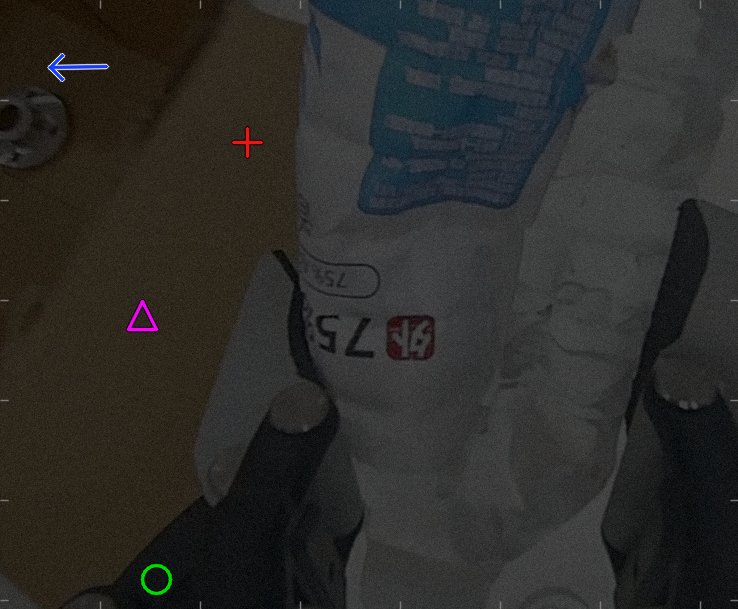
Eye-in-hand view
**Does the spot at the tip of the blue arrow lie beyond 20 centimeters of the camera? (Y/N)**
Y

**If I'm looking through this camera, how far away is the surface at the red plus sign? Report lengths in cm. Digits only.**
23.9

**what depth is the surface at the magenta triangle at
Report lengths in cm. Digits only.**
24.2

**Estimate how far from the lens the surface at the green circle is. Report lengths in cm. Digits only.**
8.4

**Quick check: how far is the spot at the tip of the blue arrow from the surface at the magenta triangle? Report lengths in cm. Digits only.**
29.5

